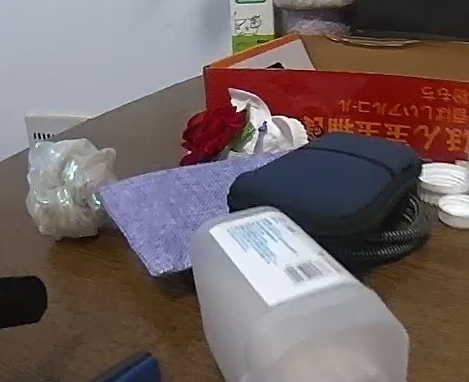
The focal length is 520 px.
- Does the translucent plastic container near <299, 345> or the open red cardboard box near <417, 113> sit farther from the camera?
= open red cardboard box
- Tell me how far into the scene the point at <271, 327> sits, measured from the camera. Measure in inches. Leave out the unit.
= 5.2
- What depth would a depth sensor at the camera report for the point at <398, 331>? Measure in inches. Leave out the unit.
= 5.1
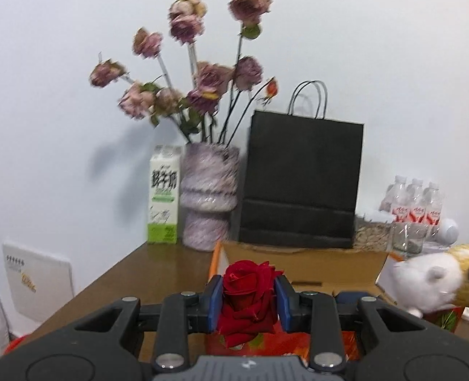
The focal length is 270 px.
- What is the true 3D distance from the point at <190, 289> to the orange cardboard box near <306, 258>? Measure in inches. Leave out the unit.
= 8.2
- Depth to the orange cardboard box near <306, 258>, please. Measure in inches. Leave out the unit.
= 18.0
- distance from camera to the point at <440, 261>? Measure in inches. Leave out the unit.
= 7.2
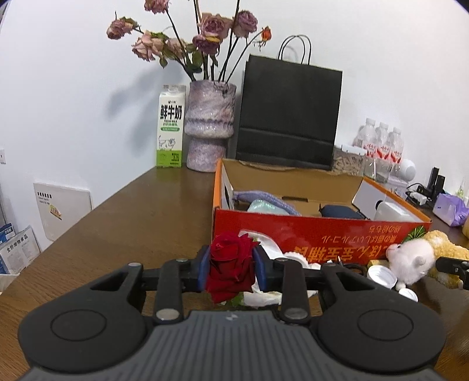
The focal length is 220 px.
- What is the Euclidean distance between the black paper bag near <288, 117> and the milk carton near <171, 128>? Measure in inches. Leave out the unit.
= 12.5
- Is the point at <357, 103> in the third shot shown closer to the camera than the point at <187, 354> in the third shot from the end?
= no
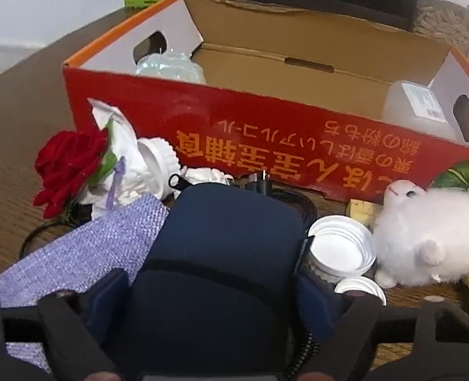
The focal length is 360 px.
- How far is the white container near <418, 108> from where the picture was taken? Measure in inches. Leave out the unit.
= 8.7
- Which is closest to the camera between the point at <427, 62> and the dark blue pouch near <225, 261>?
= dark blue pouch near <225, 261>
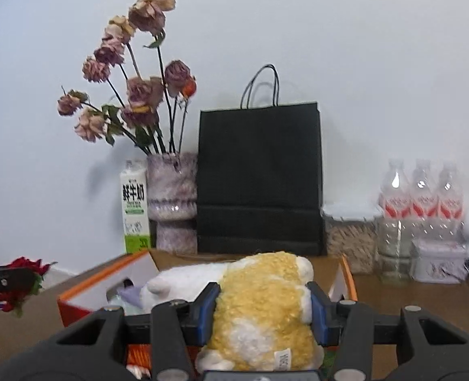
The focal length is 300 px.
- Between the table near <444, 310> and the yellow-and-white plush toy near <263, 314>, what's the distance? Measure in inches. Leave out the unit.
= 16.2
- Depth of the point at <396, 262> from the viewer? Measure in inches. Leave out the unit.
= 19.0
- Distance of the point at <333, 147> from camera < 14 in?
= no
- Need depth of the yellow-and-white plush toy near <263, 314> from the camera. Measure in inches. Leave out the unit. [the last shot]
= 4.3
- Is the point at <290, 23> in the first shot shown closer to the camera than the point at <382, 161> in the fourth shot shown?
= no
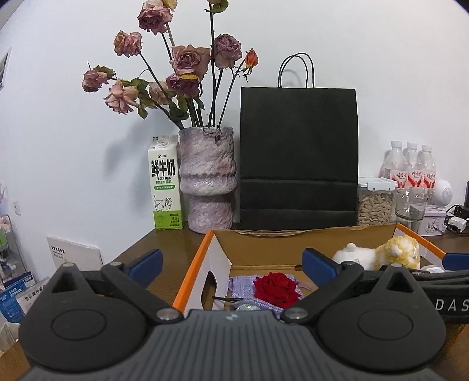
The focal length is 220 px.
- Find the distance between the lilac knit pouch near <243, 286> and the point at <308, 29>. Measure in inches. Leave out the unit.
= 25.5
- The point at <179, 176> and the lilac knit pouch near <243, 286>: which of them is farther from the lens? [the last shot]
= point at <179, 176>
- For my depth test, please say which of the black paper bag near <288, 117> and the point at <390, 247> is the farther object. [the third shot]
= black paper bag near <288, 117>
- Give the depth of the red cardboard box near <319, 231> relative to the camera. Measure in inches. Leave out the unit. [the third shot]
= 8.7
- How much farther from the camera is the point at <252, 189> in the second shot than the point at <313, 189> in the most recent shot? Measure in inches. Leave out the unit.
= 5.9
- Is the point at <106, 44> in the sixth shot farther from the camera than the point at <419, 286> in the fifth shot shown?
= yes
